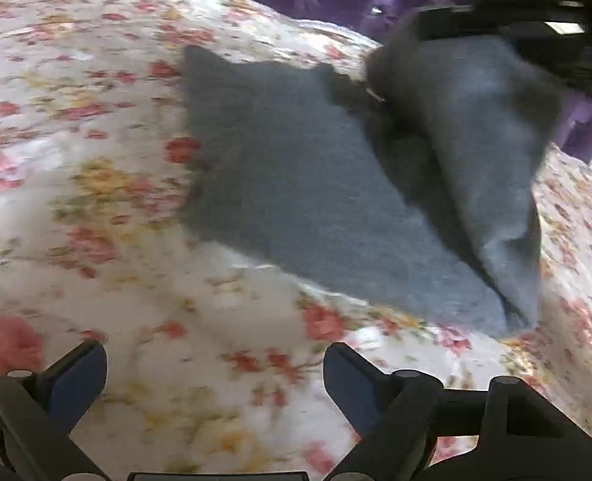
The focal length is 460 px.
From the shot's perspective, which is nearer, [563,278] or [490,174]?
[490,174]

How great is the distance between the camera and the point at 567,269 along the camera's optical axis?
1.150 ft

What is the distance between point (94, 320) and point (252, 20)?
1.245 feet

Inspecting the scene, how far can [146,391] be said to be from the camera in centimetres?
14.5

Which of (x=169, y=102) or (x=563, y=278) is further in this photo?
(x=563, y=278)

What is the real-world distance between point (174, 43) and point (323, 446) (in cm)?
32.6

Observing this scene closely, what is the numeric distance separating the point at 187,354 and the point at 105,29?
291 mm

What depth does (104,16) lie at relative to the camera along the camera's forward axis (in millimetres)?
345

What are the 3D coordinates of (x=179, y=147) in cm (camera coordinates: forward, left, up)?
(24.6, 6.4, 5.3)

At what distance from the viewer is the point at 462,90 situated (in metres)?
0.216

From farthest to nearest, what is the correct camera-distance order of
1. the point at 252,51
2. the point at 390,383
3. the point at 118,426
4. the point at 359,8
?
the point at 359,8 > the point at 252,51 > the point at 118,426 > the point at 390,383

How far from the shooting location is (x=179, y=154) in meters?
0.242

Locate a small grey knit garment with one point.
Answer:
(320, 193)

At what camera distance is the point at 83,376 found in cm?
11.4

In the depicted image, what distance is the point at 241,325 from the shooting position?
0.602 ft

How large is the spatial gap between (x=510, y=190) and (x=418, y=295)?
0.243 feet

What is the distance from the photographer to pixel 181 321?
0.171 meters

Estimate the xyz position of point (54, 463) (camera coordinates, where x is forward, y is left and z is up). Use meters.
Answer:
(0.057, 0.036, -0.035)
